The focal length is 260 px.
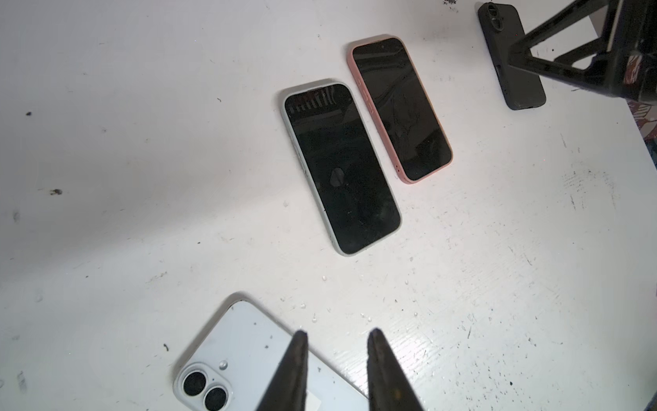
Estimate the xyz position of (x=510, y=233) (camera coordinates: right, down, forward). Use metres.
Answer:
(0.218, 0.031, 0.311)

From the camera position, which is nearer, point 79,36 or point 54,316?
point 54,316

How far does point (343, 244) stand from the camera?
9.27 inches

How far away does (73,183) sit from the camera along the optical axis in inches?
7.49

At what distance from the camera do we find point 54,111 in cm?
19.3

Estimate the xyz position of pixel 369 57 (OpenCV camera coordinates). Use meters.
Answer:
(0.044, -0.146, 0.271)

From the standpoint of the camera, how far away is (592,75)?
0.511ft

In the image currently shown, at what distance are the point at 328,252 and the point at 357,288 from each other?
4.1 centimetres

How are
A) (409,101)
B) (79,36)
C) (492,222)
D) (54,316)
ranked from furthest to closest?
(492,222) → (409,101) → (79,36) → (54,316)

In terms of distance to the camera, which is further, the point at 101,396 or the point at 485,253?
the point at 485,253

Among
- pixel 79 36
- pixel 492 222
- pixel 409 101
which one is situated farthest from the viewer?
pixel 492 222

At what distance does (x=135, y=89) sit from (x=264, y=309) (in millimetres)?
193

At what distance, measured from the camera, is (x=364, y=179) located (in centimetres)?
25.0

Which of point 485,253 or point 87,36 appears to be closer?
point 87,36

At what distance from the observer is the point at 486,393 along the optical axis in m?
0.27

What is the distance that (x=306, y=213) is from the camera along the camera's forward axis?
238mm

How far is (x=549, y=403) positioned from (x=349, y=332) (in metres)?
0.25

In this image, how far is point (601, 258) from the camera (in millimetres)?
356

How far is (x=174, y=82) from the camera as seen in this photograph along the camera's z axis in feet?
0.72

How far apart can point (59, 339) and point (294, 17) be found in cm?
30.5

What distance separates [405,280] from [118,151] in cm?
26.1

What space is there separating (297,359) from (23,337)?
0.20 meters

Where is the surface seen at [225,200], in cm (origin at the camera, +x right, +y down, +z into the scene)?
(-8.4, -0.4, 21.9)
